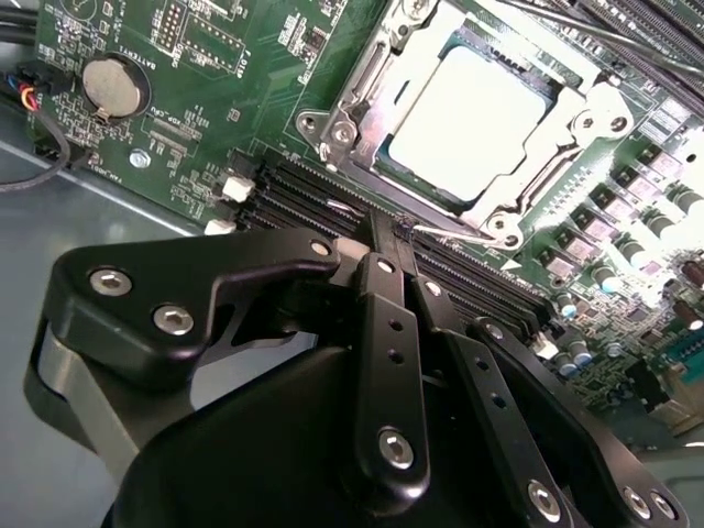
Between the coin battery seen at x=112, y=85 and the spot at x=321, y=167, how far is it? Give it in metres.
0.078 meters.
the spot at x=329, y=342 vs the spot at x=219, y=150, which is further away
The spot at x=219, y=150.
What depth does the camera see the coin battery seen at x=112, y=85 at? Give it in metres.
0.151 meters.
